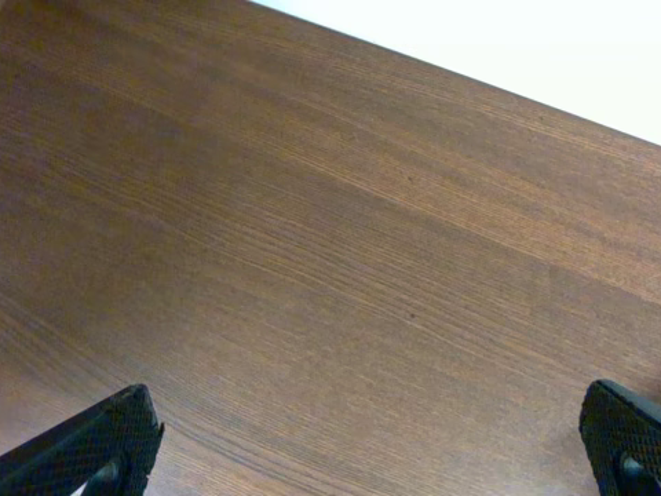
Work out how far point [234, 171] is from the camera's viewpoint.
Options: 0.45m | 0.22m
Answer: 0.45m
Work out how far point [569, 28] is from the camera's viewpoint.
Options: 0.04m | 0.32m | 0.17m | 0.08m
Answer: 0.32m
Work out how far point [412, 119] is from the camera's viewpoint.
Options: 0.73m | 0.43m
Answer: 0.43m
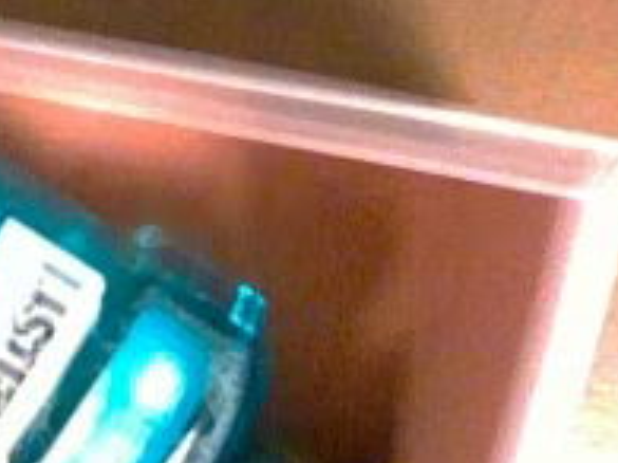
Work out how far point [248, 207] is from the camera's viewpoint.
Options: 0.24m | 0.49m
Answer: 0.24m
Work out how far point [14, 258] is from the camera's viewpoint.
Options: 0.20m | 0.35m
Answer: 0.20m
Work out how far point [515, 413] is from the camera's viewpoint.
Options: 0.28m | 0.16m
Answer: 0.16m
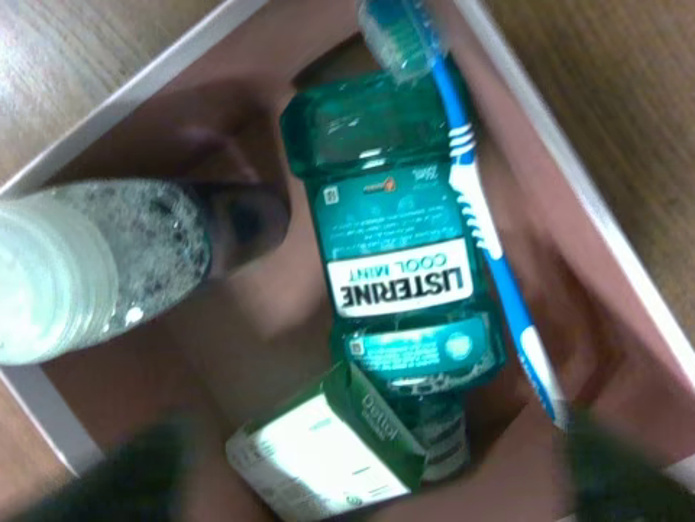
Work out how far point [271, 424] is from the camera's viewpoint.
Options: 0.30m | 0.21m | 0.14m
Answer: 0.21m
Work out how far point [261, 105] is from the camera's viewpoint.
Options: 0.21m | 0.79m | 0.11m | 0.41m
Answer: 0.21m
Work out how far point [513, 419] is from the camera's viewpoint.
Options: 0.05m | 0.22m | 0.11m
Answer: 0.22m
